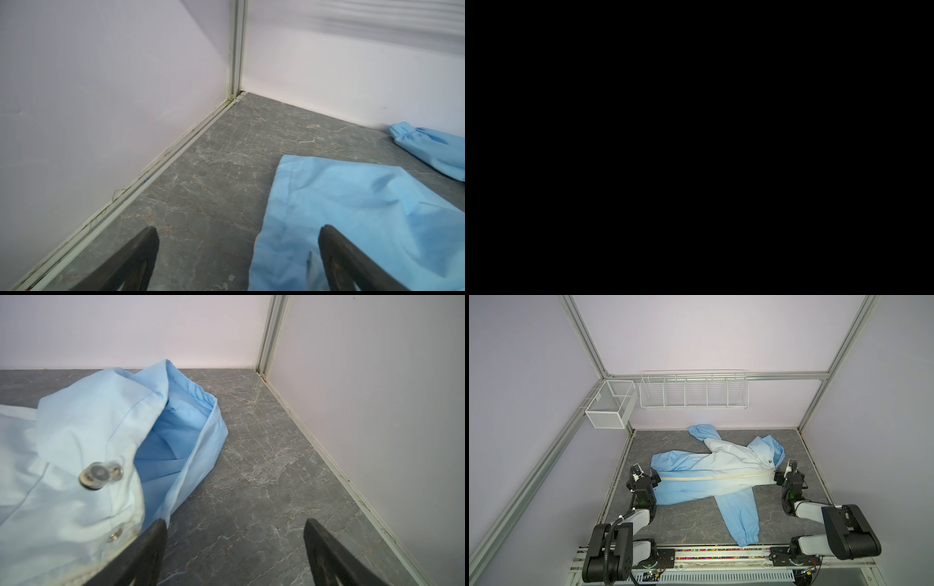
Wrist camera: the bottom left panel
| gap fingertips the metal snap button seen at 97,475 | 9.1 centimeters |
